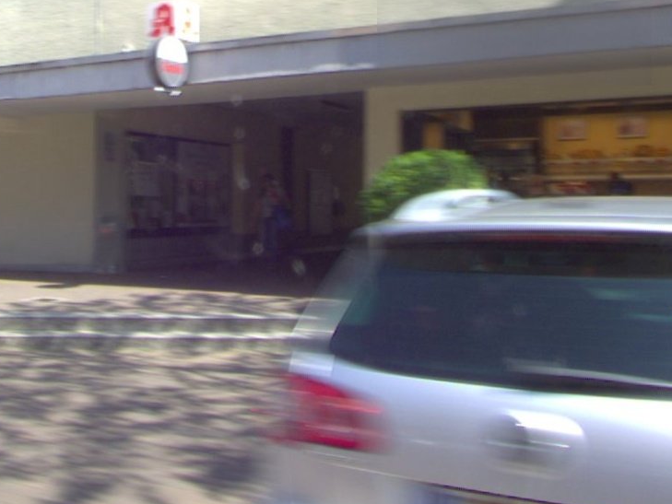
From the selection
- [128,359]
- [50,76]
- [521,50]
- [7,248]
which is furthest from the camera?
[7,248]

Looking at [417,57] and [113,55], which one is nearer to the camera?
[417,57]

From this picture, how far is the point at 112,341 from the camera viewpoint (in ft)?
28.7

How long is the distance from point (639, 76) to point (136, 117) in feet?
25.6

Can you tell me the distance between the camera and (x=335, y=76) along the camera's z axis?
11.0 metres

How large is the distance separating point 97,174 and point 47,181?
4.20 ft

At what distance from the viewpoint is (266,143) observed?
65.6 ft

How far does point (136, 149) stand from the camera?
54.4 ft

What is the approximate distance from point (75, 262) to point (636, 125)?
9667 mm

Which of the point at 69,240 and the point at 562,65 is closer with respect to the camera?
the point at 562,65

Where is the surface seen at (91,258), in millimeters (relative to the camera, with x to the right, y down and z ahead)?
(-4090, 117, 14796)

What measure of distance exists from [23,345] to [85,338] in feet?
2.04

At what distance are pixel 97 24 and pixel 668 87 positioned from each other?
8.55 metres

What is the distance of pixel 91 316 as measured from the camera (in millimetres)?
9261

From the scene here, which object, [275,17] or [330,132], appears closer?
[275,17]

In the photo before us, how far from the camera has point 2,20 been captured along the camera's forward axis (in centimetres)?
1531

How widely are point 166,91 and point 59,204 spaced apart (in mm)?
5561

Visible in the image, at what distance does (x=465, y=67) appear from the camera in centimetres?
1072

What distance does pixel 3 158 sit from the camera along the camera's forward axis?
16269 mm

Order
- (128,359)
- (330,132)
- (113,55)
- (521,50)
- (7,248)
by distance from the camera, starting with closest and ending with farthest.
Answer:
(128,359), (521,50), (113,55), (7,248), (330,132)

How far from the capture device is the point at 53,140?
15.8m

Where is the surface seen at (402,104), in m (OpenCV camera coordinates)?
(0.87, -1.96, 12.77)

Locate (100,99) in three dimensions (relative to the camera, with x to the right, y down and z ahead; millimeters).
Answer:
(-3507, -2192, 13165)
